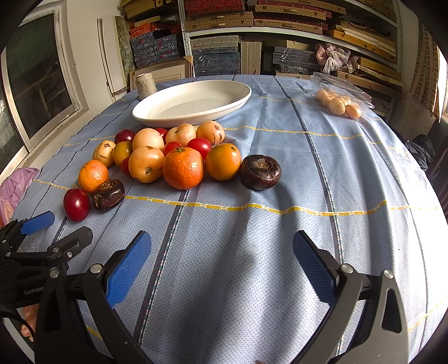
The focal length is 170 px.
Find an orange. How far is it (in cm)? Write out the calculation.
Location: (184, 163)
Edges: (183, 147), (183, 189)
Size in the image = 189 − 147 = 42 px
True size ≈ 4.3 cm
Distance = focal length × true size ÷ size in the image = 170 × 4.3 ÷ 42 = 17.4 cm
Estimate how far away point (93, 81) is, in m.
0.944
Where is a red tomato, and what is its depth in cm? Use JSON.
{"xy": [201, 144], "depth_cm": 20.0}
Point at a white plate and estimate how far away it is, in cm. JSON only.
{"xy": [192, 102], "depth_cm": 37.4}
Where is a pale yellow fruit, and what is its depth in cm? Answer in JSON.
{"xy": [103, 153], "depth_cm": 20.8}
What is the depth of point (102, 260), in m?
0.127
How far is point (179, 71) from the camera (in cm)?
117.5
